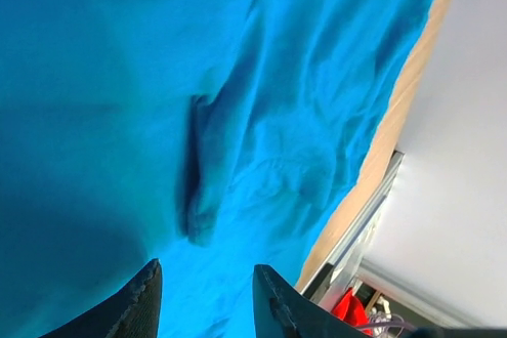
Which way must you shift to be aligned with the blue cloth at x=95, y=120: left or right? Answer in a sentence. The answer is left.
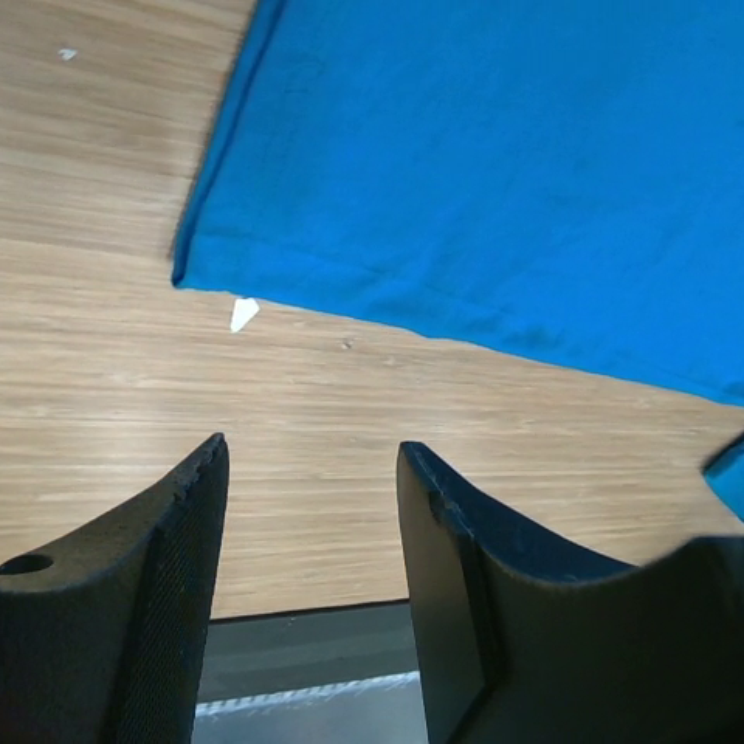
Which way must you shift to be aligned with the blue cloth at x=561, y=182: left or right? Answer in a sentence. The answer is right.
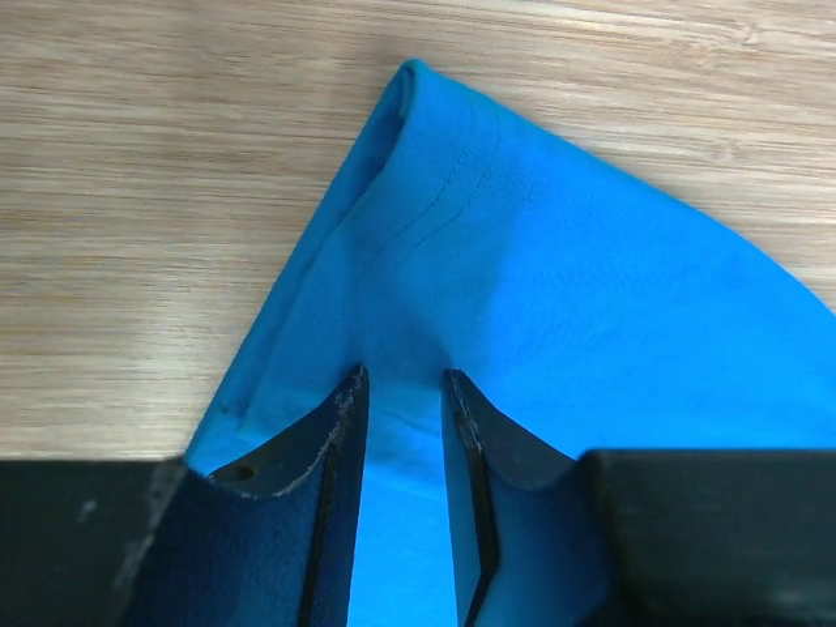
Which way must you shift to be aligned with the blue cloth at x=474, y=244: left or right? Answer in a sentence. The answer is right.
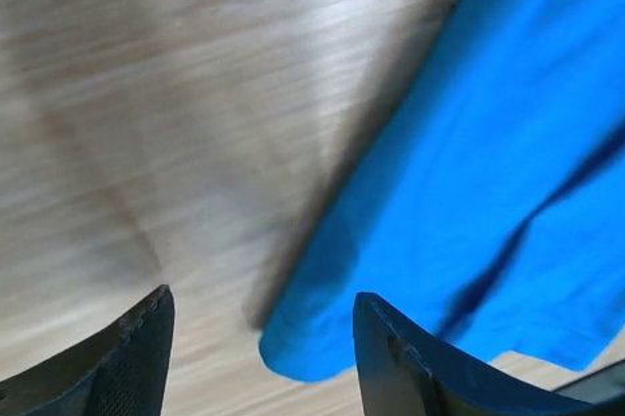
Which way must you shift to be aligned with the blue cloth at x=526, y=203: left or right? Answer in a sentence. The answer is right.
